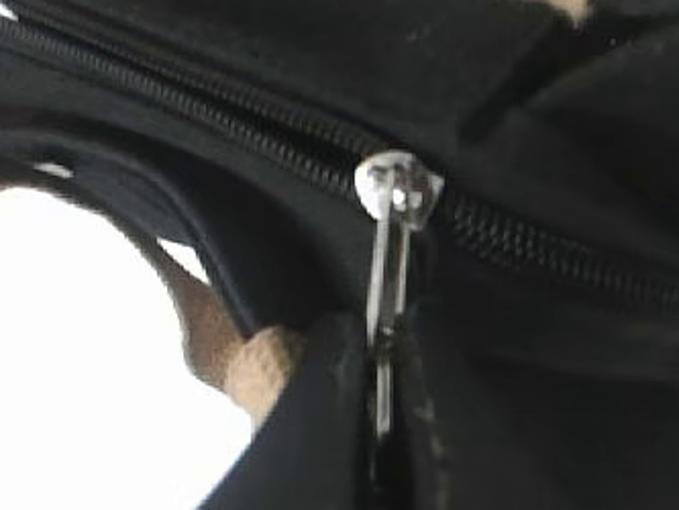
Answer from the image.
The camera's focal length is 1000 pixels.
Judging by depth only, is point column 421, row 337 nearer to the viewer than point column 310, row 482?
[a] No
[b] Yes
a
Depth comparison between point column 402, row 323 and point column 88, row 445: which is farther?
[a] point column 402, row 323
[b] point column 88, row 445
b
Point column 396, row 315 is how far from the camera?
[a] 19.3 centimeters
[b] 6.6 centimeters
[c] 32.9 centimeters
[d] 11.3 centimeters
d
